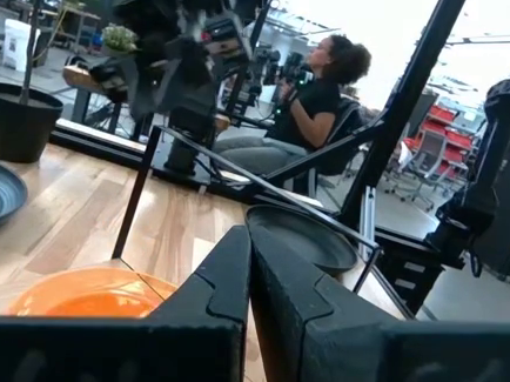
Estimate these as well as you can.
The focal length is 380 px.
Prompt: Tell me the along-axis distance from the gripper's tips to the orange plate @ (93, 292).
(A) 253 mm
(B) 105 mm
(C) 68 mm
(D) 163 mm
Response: D

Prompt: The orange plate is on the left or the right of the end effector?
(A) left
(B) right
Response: A

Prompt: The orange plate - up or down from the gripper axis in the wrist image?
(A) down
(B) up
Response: A

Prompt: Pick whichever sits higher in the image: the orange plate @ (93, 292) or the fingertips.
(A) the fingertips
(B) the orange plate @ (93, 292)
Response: A

